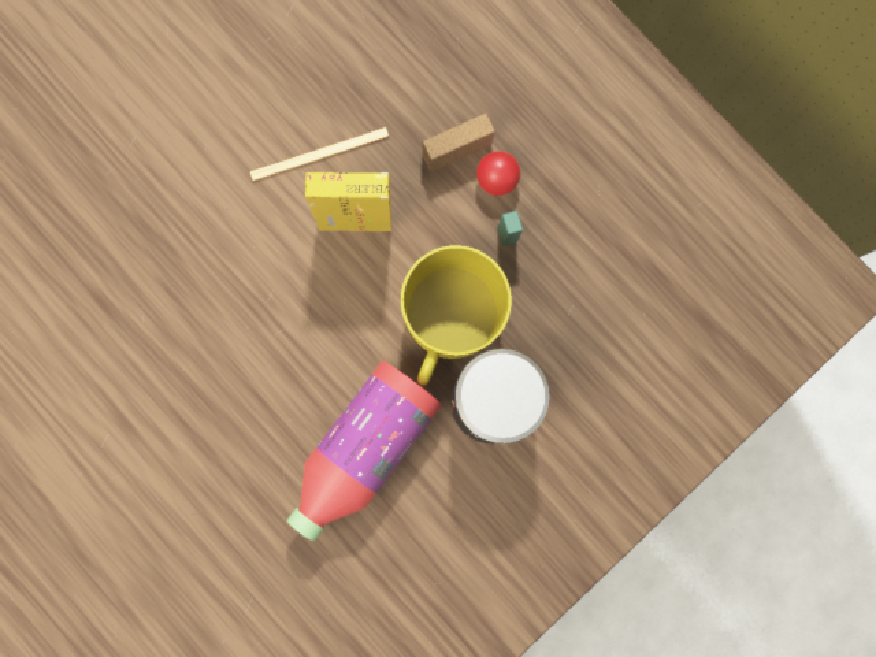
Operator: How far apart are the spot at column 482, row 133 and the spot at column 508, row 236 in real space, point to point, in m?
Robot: 0.10
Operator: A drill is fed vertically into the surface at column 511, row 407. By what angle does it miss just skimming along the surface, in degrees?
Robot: 90
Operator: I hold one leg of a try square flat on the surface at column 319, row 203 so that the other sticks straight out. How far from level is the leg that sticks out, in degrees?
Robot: 1
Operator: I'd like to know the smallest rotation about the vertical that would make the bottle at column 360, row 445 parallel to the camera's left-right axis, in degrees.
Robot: 53
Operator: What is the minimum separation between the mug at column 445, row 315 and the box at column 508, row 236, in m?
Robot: 0.03
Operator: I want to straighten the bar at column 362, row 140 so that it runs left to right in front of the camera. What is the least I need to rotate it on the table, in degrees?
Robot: 19
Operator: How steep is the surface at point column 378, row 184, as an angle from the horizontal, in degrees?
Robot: 0
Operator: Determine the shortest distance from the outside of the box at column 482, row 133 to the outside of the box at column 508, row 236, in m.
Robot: 0.07
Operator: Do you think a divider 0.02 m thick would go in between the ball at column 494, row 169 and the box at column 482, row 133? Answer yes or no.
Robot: No
